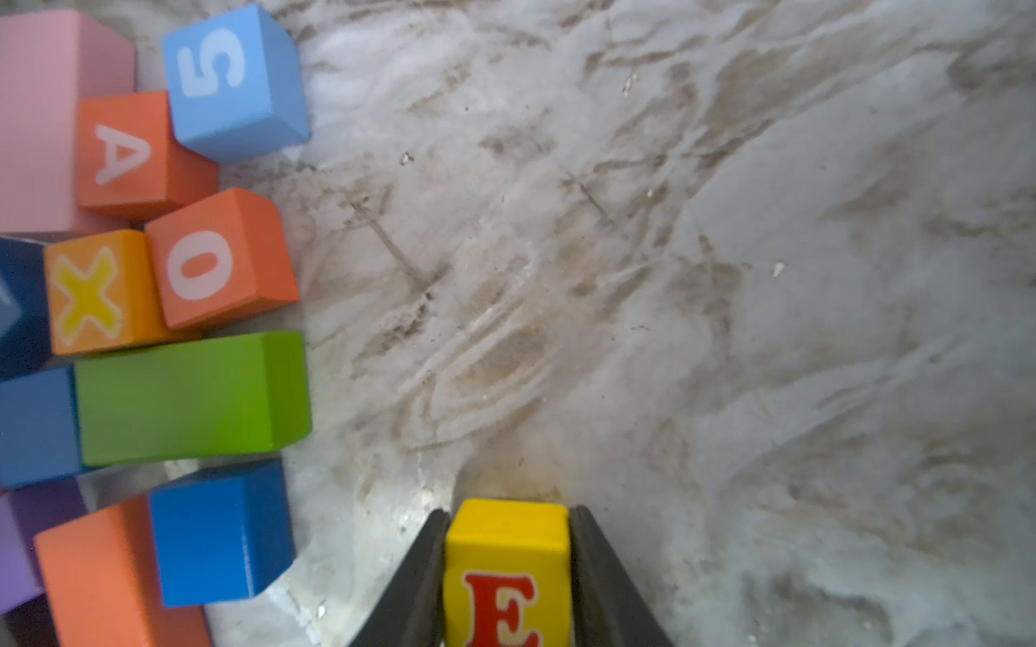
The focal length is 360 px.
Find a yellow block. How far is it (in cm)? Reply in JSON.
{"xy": [102, 288], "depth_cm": 9.6}
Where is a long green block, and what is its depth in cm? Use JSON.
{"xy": [213, 396], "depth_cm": 9.5}
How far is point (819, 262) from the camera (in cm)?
9.0
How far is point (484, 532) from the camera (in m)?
0.083
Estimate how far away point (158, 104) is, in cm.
9.9
